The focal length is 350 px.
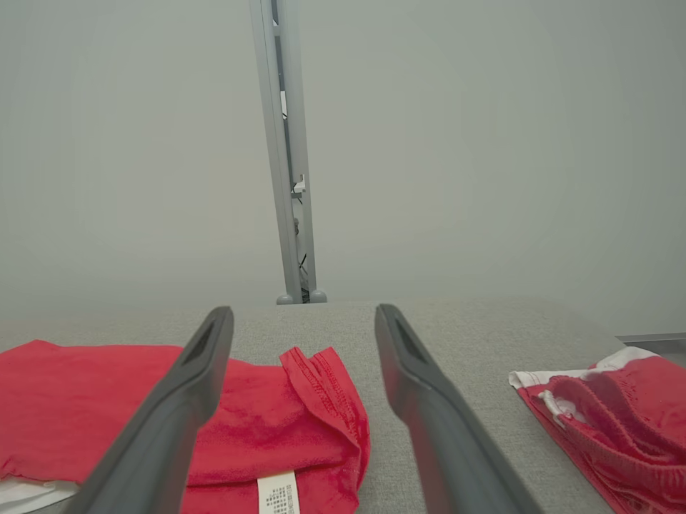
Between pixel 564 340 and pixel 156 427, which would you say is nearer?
pixel 156 427

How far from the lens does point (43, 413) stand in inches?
9.49

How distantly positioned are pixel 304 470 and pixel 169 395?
0.188 metres

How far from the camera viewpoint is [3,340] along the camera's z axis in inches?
16.35

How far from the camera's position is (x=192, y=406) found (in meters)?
0.069

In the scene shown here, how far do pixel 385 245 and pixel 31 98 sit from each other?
2.463 ft

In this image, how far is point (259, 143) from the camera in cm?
68.4

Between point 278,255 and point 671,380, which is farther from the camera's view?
point 278,255

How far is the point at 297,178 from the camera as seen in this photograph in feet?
2.376

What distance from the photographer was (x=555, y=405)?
0.266 m

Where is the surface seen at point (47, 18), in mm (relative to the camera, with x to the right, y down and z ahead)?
(-513, -420, 570)

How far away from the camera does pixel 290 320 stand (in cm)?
44.6

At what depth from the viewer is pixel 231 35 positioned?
2.028 feet

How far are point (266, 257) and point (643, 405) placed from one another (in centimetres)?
64.1

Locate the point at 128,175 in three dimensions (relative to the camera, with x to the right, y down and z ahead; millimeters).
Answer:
(-431, -166, 677)

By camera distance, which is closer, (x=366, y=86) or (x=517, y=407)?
(x=517, y=407)

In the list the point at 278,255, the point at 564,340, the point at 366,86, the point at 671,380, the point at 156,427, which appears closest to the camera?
the point at 156,427

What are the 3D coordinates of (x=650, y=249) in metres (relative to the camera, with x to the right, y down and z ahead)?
(0.648, -0.014, 0.810)

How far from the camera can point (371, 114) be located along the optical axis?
689mm

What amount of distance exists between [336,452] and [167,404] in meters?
0.184

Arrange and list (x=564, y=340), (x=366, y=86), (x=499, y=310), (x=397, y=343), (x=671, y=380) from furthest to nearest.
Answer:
(x=366, y=86) → (x=499, y=310) → (x=564, y=340) → (x=671, y=380) → (x=397, y=343)

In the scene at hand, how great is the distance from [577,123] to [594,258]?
11.37 inches

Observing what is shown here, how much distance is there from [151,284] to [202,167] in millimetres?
297
